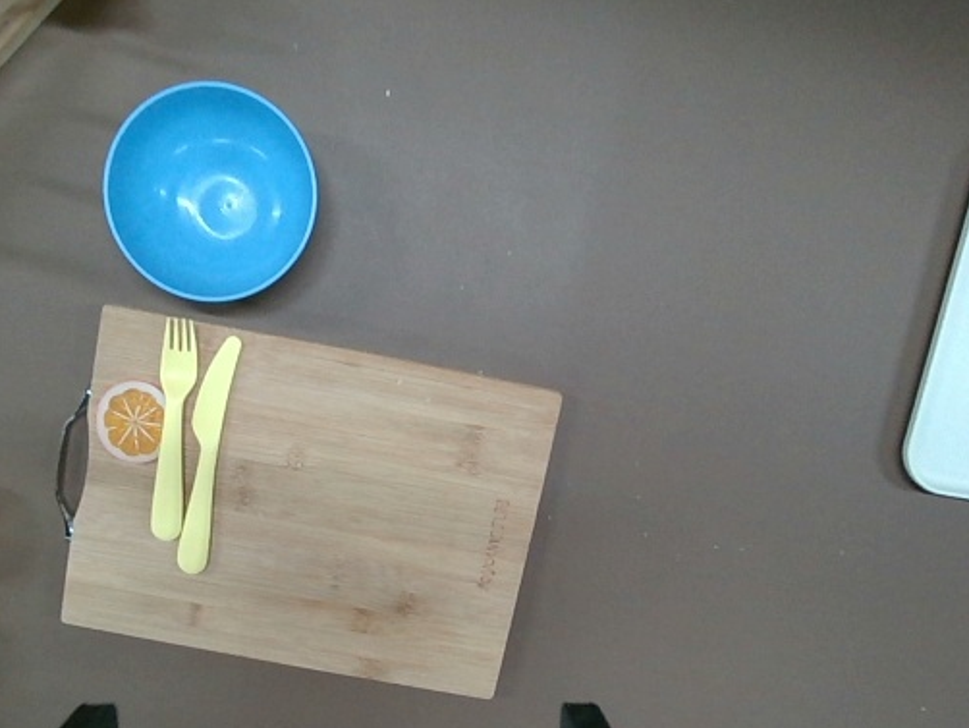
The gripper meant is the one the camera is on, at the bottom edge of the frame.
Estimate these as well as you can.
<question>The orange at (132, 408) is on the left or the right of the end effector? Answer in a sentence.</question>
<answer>With respect to the fingers, the orange at (132, 408) is located on the left.</answer>
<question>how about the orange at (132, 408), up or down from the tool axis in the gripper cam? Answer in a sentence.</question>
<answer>In my own camera frame, to point at the orange at (132, 408) I have to go up.</answer>
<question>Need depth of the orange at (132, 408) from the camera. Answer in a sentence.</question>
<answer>The image puts the orange at (132, 408) at a depth of 52.3 cm.</answer>
